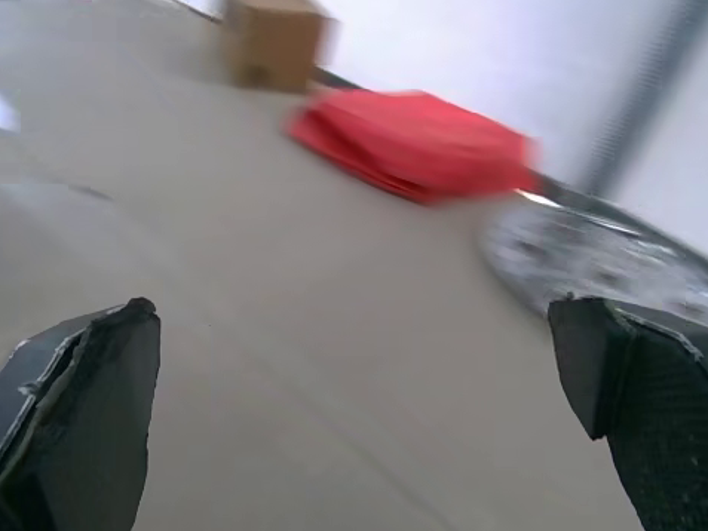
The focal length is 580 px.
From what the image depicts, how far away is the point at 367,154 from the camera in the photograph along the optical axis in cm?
53.9

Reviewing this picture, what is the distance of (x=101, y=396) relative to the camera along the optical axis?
0.233 ft

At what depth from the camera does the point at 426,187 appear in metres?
0.526

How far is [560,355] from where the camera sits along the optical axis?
0.337 ft

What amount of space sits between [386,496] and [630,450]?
0.195 meters

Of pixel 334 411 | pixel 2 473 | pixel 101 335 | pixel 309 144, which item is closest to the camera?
pixel 2 473

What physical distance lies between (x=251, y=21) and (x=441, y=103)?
0.221 m

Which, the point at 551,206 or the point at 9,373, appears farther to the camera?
the point at 551,206

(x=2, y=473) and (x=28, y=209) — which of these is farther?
(x=28, y=209)

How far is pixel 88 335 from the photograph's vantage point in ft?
0.244

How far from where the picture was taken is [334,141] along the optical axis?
545 mm

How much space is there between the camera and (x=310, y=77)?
26.49 inches

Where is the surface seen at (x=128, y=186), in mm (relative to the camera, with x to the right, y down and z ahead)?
(-163, -57, 409)

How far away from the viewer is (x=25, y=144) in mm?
421

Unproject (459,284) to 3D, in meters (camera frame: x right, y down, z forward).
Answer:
(0.072, 0.013, 0.413)

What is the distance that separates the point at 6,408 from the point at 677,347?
79 millimetres

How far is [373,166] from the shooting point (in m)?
0.534

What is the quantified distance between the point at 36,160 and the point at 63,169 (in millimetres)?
23

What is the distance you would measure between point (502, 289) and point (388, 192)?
0.134 m

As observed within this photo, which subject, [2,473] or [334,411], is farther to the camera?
[334,411]

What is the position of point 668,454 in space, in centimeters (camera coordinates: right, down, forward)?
(4.0, 2.4, 7.7)

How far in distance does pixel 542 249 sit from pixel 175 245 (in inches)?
11.07

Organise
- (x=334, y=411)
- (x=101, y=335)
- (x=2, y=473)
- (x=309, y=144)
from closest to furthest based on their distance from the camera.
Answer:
(x=2, y=473) → (x=101, y=335) → (x=334, y=411) → (x=309, y=144)
